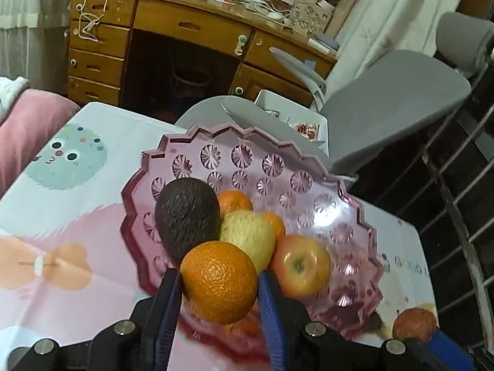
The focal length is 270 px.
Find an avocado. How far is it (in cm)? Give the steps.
Location: (187, 219)
Endpoints: (158, 233), (217, 198)
Apparent span = sqrt((217 - 158)**2 + (233 - 198)**2) = 69 px
Actual span ~ 5.7 cm
Depth = focal length * actual span / apparent span = 270 * 5.7 / 69 = 22.3 cm
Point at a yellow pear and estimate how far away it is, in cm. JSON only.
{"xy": [250, 233], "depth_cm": 23.1}
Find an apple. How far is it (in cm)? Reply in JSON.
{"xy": [300, 267], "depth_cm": 24.3}
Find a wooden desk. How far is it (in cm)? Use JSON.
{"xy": [181, 28], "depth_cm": 91.9}
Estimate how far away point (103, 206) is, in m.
0.286
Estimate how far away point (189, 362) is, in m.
0.215
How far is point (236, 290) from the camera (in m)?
0.112
